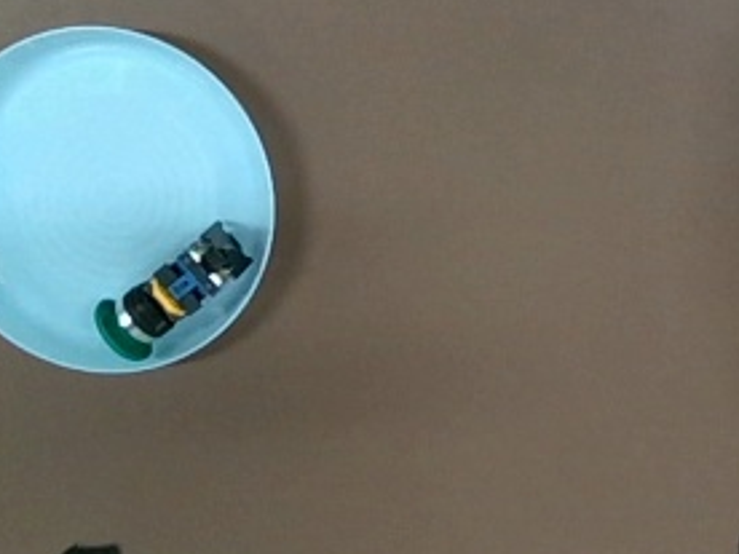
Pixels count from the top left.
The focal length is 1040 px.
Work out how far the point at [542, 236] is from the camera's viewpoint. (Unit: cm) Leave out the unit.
54.5

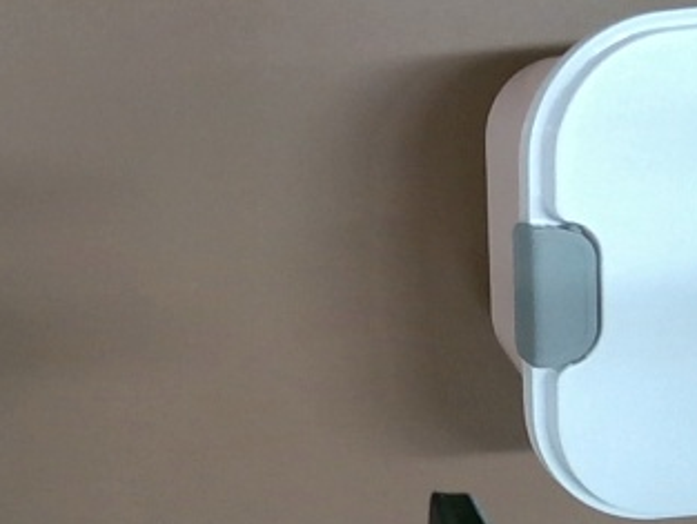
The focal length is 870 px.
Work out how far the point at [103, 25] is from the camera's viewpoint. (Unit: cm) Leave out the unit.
47.4

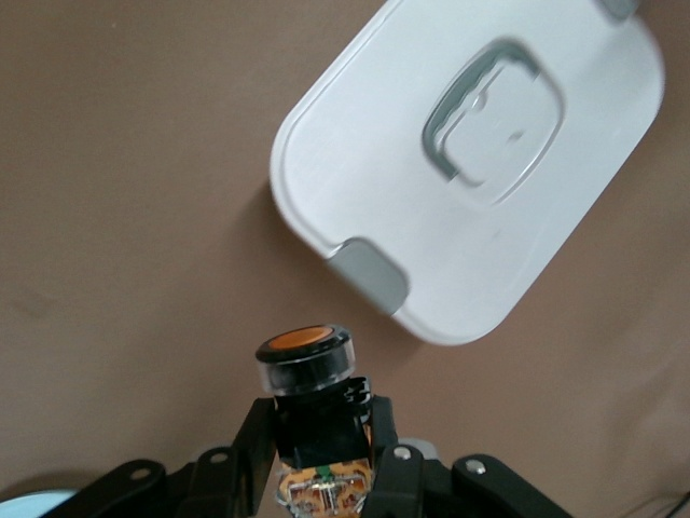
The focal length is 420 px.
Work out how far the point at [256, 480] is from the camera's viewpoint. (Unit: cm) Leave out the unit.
13.0

